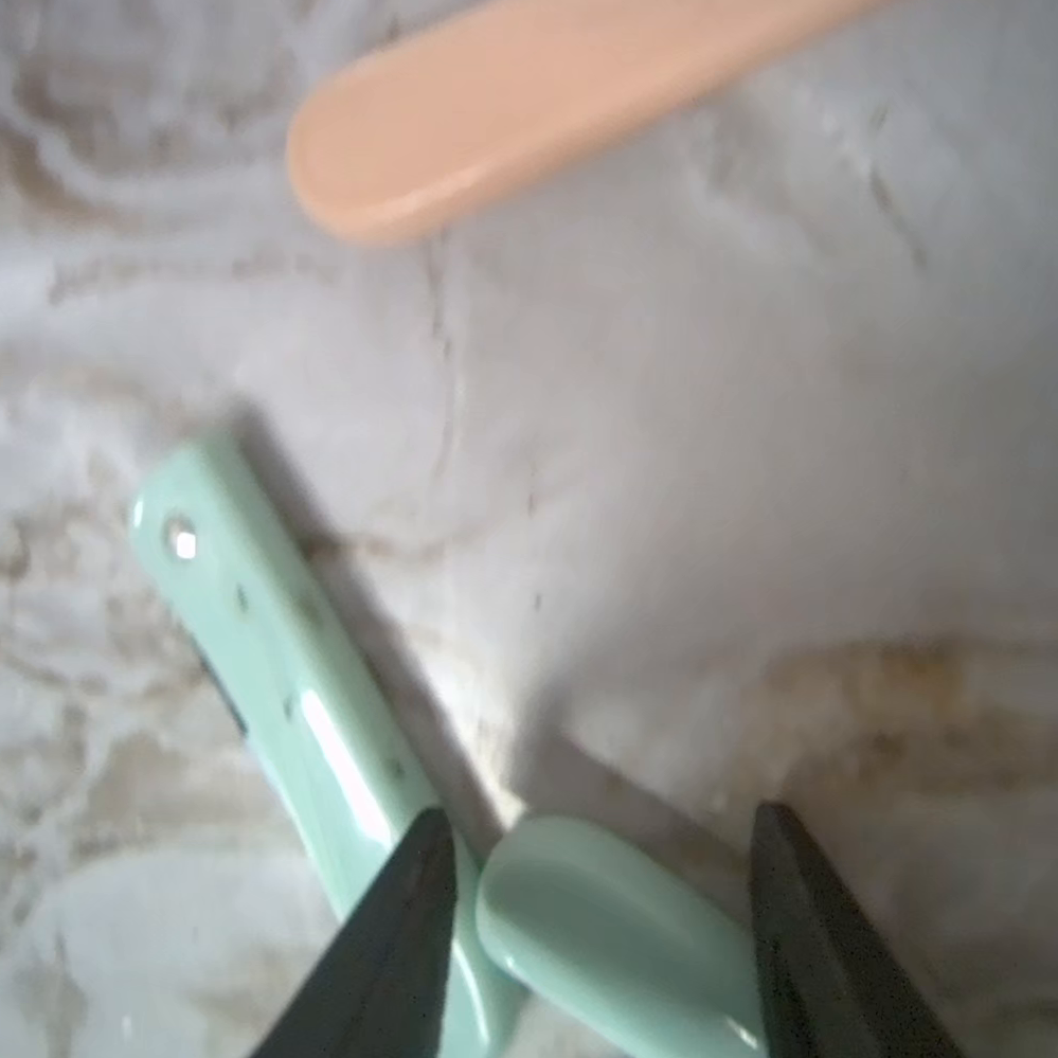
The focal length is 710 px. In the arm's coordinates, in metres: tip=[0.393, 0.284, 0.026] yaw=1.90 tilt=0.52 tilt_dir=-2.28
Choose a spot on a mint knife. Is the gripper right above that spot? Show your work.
Mint knife: pixel (596, 929)
Spot straight below the gripper: (623, 821)
Offset right in the image ≈ -0.002 m
Offset up in the image ≈ -0.011 m
Image right, in the arm's axes = (cos(yaw), sin(yaw)) = (cos(1.90), sin(1.90)) = (-0.323, 0.946)
Image up, in the arm's axes = (-sin(yaw), cos(yaw)) = (-0.946, -0.323)
Move = offset right × image right + offset up × image up = -0.002 × (-0.323, 0.946) + (-0.011) × (-0.946, -0.323) = (0.011, 0.002) m
Goal = tip + move = (0.393, 0.284) + (0.011, 0.002) = (0.404, 0.286) m
Length of the move = √(0.011² + 0.002²) = 0.011 m
Lined up (within 0.02 m)? 0.011 < 0.02, so yes
